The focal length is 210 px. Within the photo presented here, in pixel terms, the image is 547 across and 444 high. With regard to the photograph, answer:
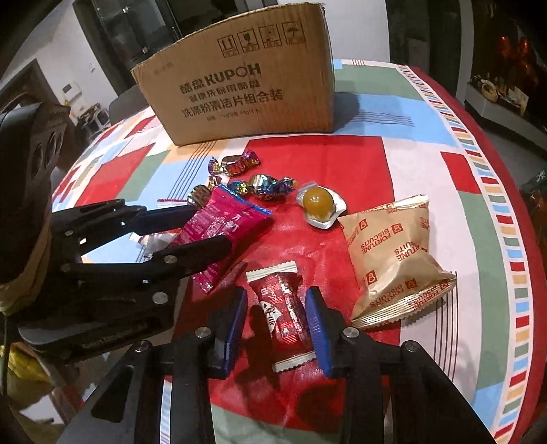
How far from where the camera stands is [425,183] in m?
0.15

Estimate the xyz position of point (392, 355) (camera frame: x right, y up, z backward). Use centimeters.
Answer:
(4.7, -5.2, -6.1)

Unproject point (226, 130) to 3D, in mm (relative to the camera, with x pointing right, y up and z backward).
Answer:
(-60, 118, -251)

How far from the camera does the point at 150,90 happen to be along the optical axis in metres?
0.20

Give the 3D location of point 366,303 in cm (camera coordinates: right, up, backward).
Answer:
(5.0, -4.3, -9.9)

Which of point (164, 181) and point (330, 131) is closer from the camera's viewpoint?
point (330, 131)

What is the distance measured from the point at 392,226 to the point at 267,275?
0.261 ft

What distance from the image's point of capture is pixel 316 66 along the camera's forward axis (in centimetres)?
15.5

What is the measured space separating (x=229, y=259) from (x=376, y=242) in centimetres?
10.3

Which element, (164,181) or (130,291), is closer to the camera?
(130,291)

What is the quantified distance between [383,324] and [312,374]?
0.172 feet

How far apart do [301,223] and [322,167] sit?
0.214ft

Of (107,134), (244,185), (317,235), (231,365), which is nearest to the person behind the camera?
(231,365)

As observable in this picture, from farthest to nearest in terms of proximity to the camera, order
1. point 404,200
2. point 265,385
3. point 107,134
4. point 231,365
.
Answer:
1. point 107,134
2. point 404,200
3. point 265,385
4. point 231,365

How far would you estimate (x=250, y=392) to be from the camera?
10.0 cm

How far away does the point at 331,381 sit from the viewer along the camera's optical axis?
95 millimetres

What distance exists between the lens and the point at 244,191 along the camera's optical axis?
188 millimetres

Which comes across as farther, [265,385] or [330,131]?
[330,131]

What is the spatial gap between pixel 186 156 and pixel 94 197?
0.24 meters

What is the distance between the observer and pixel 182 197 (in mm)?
219

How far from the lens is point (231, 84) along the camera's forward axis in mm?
190

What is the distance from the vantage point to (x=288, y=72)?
0.547 feet

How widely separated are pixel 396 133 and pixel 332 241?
0.16 metres
